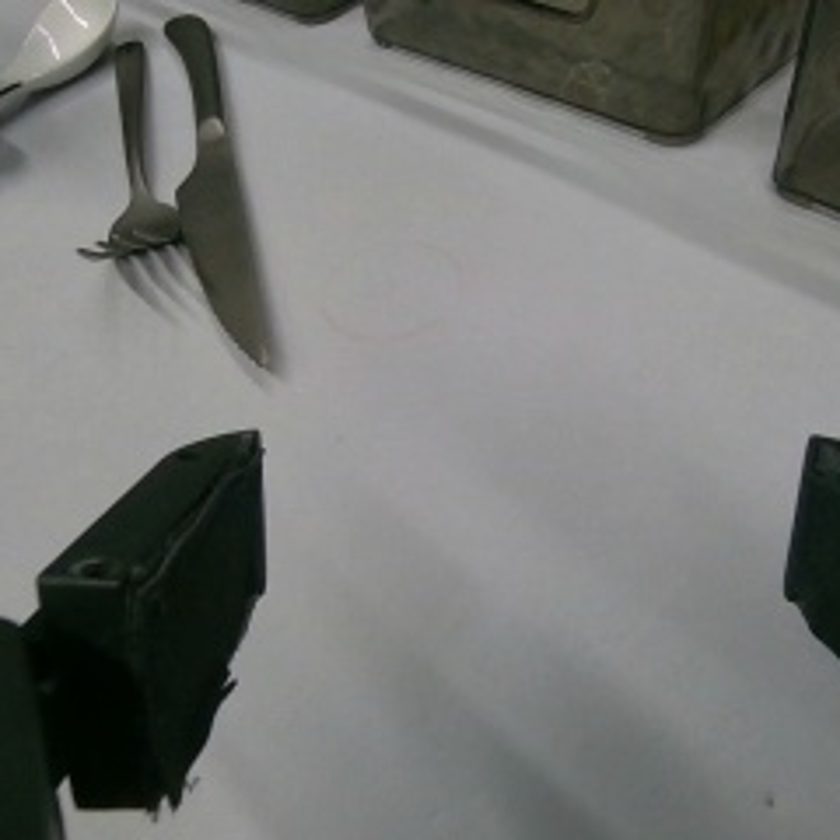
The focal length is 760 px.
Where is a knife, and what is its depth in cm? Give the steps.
Position in the image: (211, 197)
Opposite edges: (176, 200), (238, 188)
Apparent span = √((238 − 176)² + (200 − 188)²) = 63 px
Actual span ≈ 2.0 cm
Distance from the camera = focal length × actual span ÷ apparent span = 760 × 2.0 ÷ 63 = 24.1 cm
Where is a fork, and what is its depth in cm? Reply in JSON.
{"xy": [145, 229], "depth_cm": 23.6}
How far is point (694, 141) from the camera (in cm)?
23.0
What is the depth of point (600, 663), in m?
0.136
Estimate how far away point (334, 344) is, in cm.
19.7
